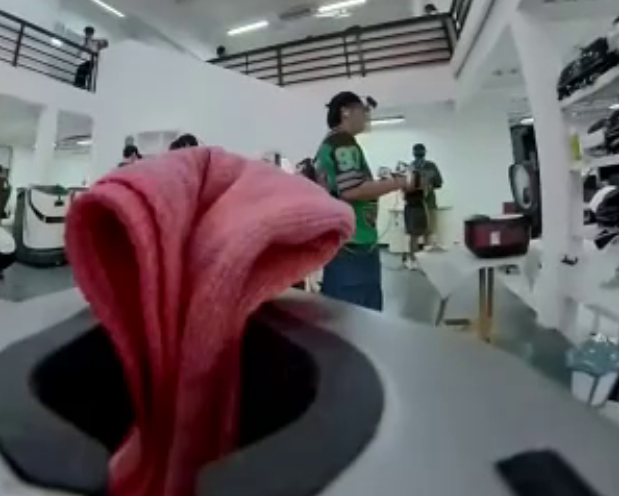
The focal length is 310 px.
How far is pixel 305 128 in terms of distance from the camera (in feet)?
11.721

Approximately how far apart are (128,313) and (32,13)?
5.400 metres

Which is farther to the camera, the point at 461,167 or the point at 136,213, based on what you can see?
the point at 461,167

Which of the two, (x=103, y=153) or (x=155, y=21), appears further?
(x=155, y=21)

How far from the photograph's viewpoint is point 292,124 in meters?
3.573

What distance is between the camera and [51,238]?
317.5cm

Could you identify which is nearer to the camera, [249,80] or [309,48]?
[249,80]

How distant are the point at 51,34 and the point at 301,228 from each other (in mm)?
5381

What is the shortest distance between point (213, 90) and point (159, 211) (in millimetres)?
4123

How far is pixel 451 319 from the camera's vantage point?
2.224m

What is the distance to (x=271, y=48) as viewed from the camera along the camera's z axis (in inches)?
184.18

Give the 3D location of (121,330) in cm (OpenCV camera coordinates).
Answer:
(-4.5, 2.4, 7.6)

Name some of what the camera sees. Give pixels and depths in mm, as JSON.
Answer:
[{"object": "cloth", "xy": [186, 290], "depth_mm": 81}]

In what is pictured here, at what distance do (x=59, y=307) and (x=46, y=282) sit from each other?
3750mm

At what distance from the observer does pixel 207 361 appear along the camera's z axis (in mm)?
83

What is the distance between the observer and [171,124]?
3612 mm

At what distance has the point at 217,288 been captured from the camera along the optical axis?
0.259ft

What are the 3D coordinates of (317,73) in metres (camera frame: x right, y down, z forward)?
(0.281, -2.690, 4.662)
